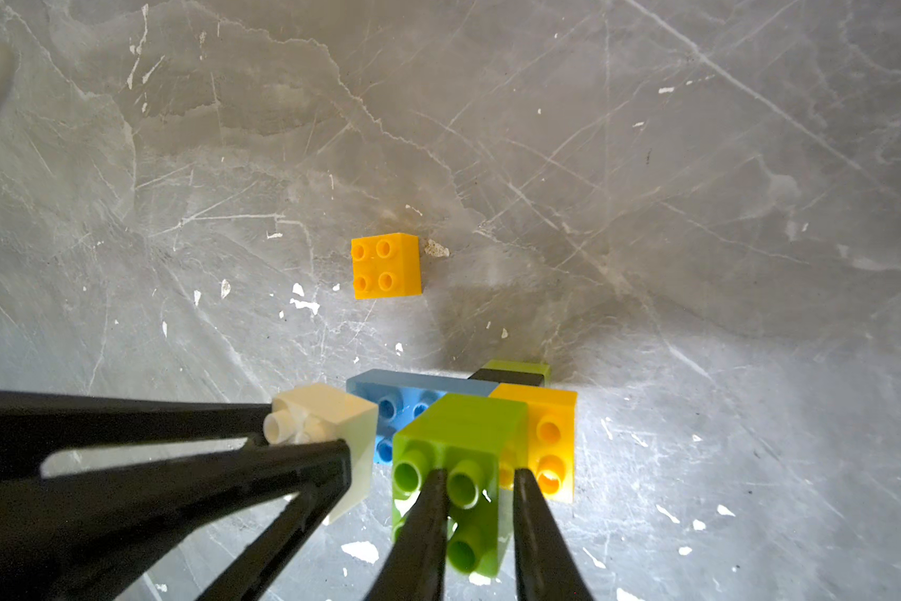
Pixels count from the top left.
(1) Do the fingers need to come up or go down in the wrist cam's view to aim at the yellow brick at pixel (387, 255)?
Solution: up
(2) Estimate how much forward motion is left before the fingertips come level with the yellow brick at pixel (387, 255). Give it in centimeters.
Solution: 9.8
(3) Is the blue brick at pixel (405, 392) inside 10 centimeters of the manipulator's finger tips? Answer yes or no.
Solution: Yes
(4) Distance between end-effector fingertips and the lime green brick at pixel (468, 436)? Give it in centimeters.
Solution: 1.5
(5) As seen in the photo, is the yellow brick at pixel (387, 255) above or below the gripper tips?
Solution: Above
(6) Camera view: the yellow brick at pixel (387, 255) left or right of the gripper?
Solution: left
